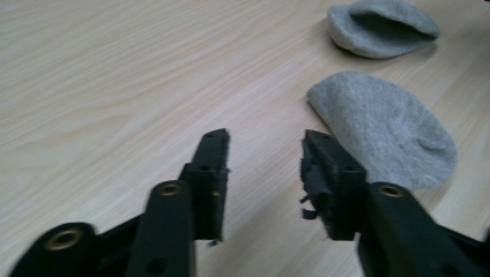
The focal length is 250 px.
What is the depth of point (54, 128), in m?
0.161
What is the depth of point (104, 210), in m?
0.134
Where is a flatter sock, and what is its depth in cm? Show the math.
Location: (386, 129)
Endpoints: (345, 71), (429, 186)
Size in pixels = sqrt((429 - 345)^2 + (186 - 71)^2) = 142 px
Physical size ≈ 8.2 cm
Distance = focal length * physical size / size in pixels = 250 * 8.2 / 142 = 14.4 cm
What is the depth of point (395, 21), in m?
0.235
